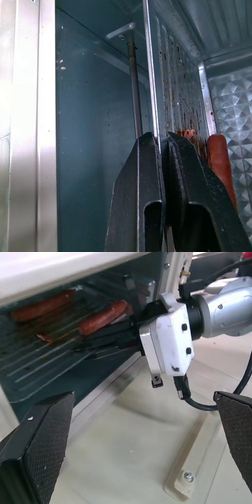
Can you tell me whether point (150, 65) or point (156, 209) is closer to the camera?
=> Point (156, 209)
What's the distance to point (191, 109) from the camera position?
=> 160 mm
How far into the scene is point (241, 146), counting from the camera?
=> 233 mm
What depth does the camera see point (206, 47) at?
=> 223 mm
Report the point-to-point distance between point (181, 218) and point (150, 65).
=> 67 mm
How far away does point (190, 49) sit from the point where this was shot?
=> 192 mm
